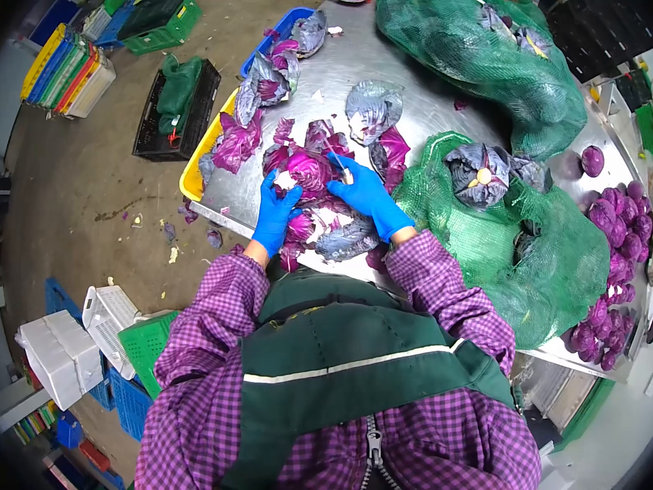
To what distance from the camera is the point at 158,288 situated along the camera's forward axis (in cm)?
136.1

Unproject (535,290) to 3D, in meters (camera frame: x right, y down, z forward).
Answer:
(0.488, 0.110, 0.428)

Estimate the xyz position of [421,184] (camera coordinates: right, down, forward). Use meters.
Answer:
(0.177, -0.113, 0.437)

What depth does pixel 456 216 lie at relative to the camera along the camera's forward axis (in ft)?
1.71

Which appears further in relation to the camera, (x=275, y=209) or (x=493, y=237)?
(x=493, y=237)

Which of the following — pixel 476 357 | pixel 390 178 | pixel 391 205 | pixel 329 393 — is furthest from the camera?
pixel 390 178

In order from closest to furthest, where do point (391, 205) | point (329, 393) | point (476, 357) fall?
1. point (329, 393)
2. point (476, 357)
3. point (391, 205)

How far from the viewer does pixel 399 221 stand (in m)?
0.39

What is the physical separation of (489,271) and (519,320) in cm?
13.5

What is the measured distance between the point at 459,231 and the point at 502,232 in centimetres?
13.9

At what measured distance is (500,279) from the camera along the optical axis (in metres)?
0.45

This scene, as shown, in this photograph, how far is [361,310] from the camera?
0.25 metres

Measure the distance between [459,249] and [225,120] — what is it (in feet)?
2.07

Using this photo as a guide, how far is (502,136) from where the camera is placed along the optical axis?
1.705 ft

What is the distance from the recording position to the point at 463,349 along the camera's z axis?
202 mm

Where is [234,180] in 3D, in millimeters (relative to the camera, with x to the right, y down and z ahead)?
(-213, -148, 539)

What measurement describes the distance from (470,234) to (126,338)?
1562 mm

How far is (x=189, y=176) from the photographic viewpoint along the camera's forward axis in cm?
103.6

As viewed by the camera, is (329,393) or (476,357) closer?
(329,393)

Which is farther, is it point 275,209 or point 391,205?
point 275,209

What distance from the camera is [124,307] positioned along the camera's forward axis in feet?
4.20

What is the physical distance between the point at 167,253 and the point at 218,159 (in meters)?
1.12

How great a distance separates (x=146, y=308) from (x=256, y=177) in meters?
1.52
